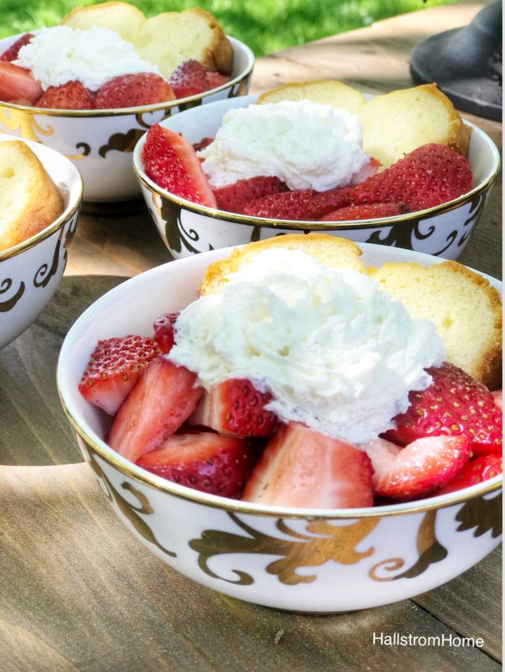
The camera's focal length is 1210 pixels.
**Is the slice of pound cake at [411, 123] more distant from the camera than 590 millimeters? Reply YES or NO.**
NO.

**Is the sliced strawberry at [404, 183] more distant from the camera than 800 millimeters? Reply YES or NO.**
NO.

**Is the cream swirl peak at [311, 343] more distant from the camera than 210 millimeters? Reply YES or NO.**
YES.

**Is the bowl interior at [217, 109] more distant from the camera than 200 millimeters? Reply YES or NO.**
YES.

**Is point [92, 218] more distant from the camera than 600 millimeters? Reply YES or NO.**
NO.

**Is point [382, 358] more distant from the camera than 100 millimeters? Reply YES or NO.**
YES.

